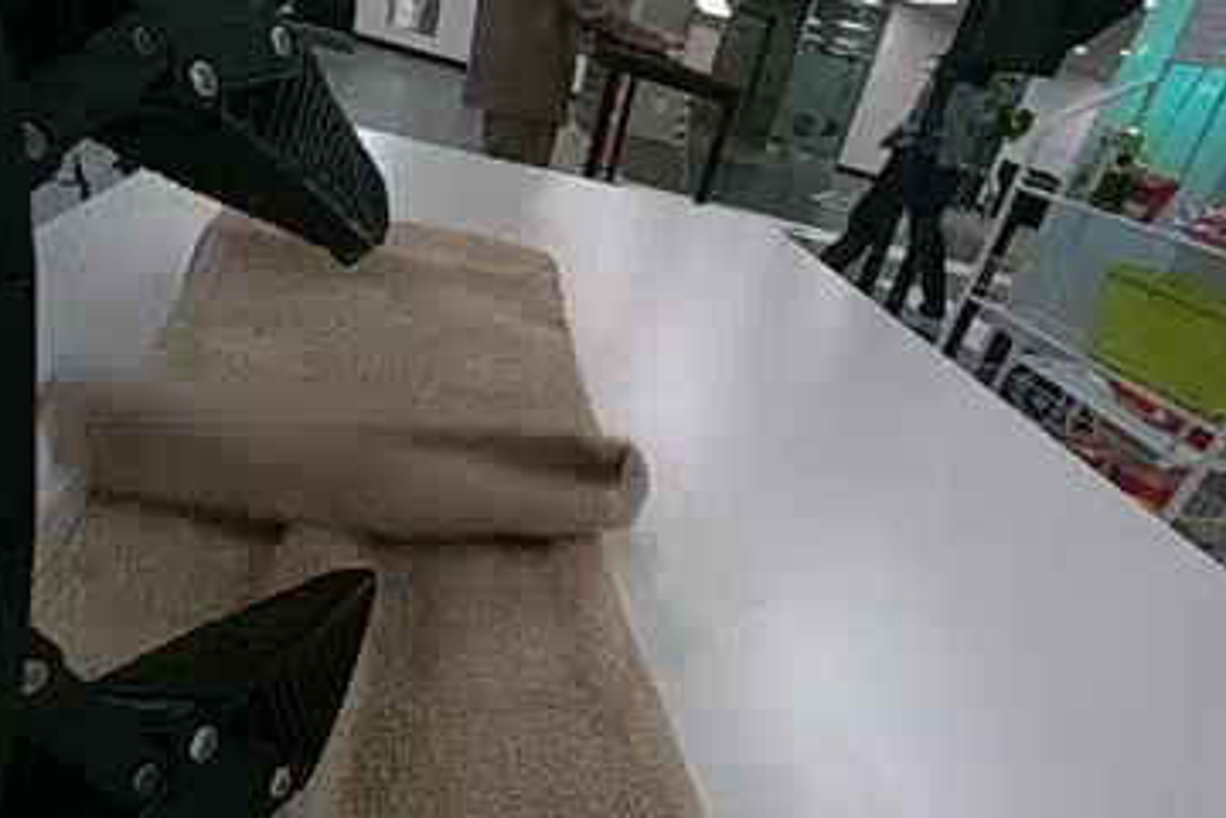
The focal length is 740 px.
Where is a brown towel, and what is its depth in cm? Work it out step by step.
Pixel: (485, 652)
Endpoints: (83, 516), (624, 516)
Size in pixels = 624 − 83 = 541 px
Physical size ≈ 14.7 cm
Depth = focal length × physical size ÷ size in pixels = 740 × 14.7 ÷ 541 = 20.1 cm
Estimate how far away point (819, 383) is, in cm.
46.0
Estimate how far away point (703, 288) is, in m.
0.581
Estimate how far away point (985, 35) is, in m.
1.866
